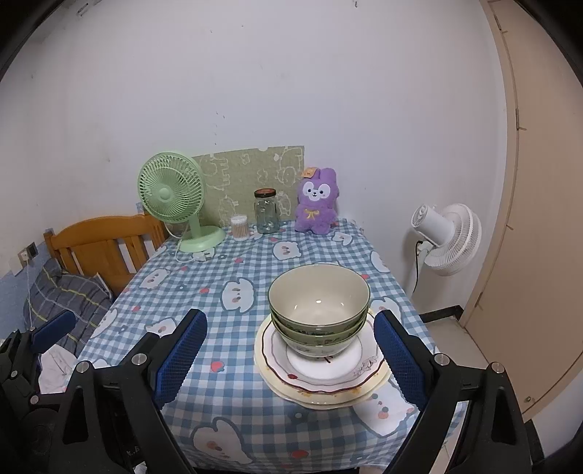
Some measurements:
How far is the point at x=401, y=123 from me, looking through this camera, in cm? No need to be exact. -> Roughly 67 centimetres.
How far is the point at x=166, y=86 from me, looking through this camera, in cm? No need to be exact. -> Roughly 56 centimetres.
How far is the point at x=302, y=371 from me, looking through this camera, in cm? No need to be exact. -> Roughly 28 centimetres.
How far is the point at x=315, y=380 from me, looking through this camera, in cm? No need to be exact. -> Roughly 26 centimetres.
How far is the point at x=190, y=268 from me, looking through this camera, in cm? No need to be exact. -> Roughly 59 centimetres.
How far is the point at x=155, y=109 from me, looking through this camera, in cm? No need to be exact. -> Roughly 59 centimetres.
